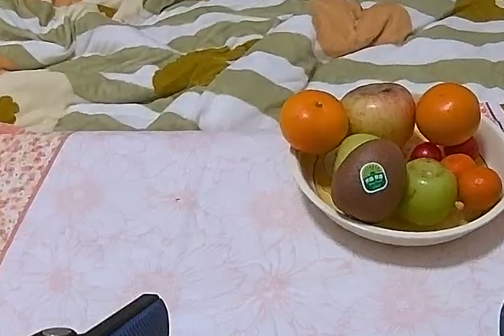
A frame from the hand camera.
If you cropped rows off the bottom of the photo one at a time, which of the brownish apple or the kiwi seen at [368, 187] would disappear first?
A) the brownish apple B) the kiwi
B
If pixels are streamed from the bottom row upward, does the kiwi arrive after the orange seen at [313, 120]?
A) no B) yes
A
